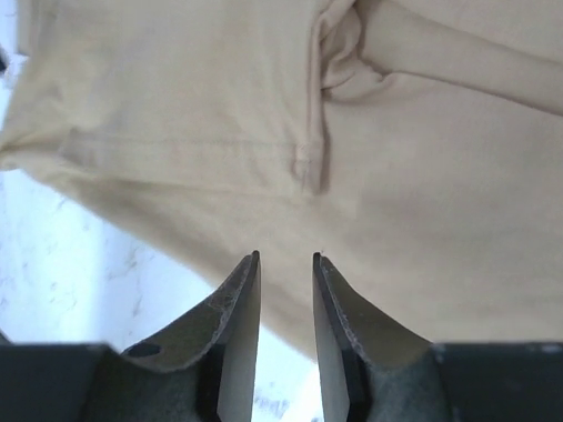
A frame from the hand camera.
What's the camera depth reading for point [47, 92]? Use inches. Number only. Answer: 10.9
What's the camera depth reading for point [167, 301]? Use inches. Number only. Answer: 10.9
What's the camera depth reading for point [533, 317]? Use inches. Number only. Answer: 6.2
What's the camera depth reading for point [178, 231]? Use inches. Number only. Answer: 9.9
